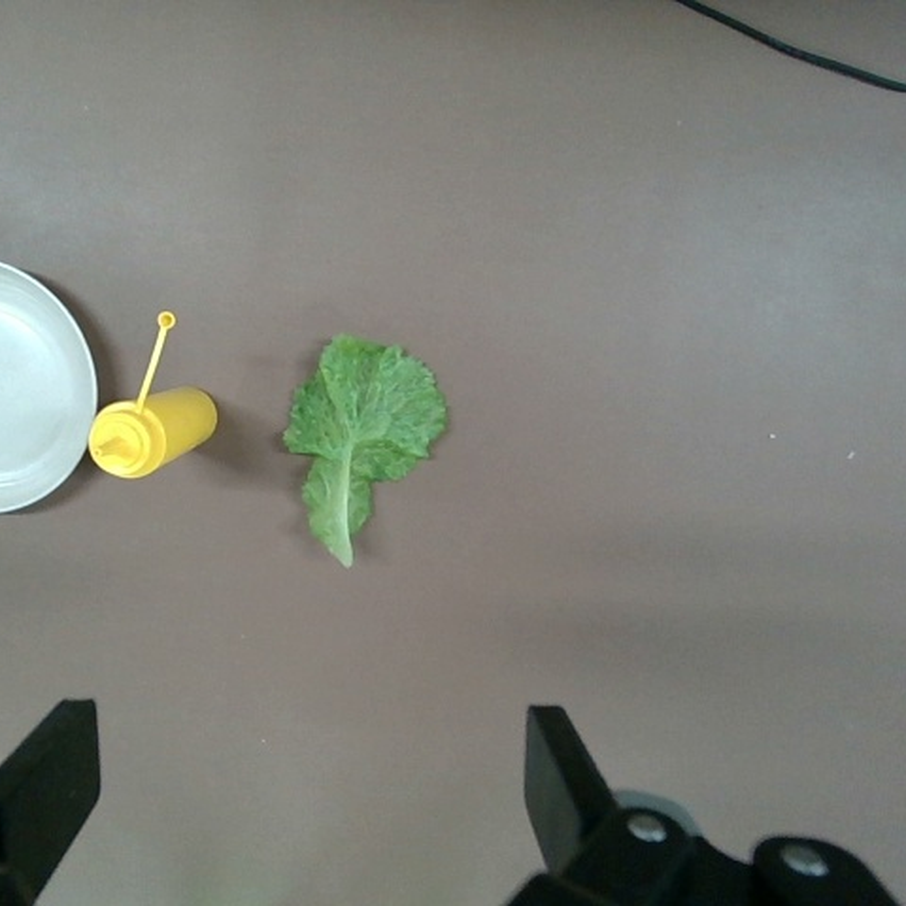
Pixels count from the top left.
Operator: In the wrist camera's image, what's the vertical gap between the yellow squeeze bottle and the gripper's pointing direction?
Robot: You need 4.1 centimetres up.
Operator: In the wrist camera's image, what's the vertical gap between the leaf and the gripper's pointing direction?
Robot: You need 4.6 centimetres up.
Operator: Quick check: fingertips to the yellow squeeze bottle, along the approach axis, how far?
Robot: 27.8 centimetres along the approach axis.
